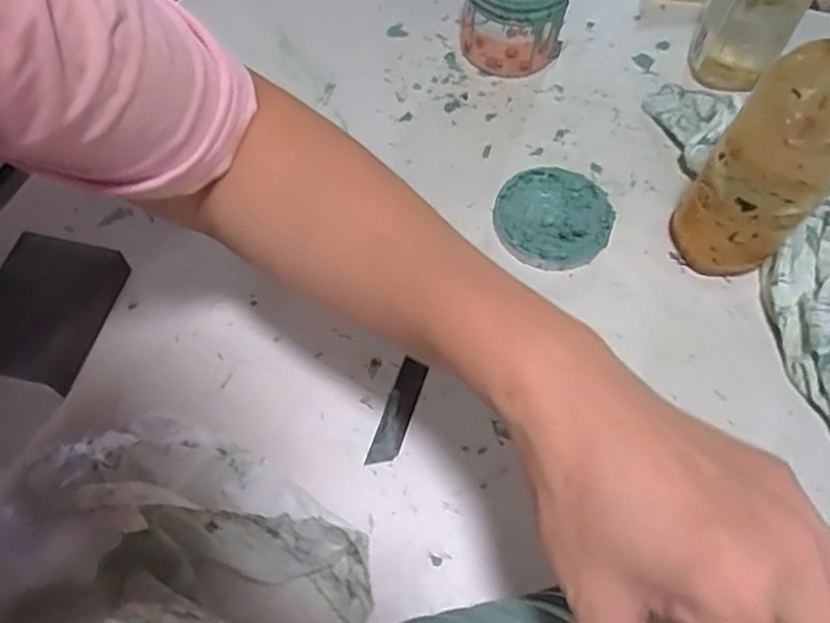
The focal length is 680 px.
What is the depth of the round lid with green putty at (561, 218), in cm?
49.8
